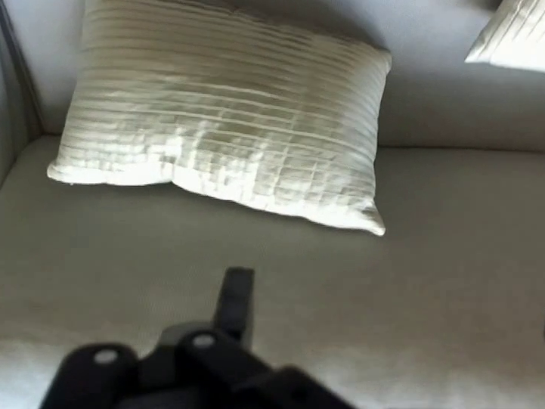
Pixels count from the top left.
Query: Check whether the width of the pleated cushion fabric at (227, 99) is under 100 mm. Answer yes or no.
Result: no
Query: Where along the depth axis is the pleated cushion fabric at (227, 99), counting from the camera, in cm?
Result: 64.7 cm
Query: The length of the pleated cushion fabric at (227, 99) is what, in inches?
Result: 14.9 in
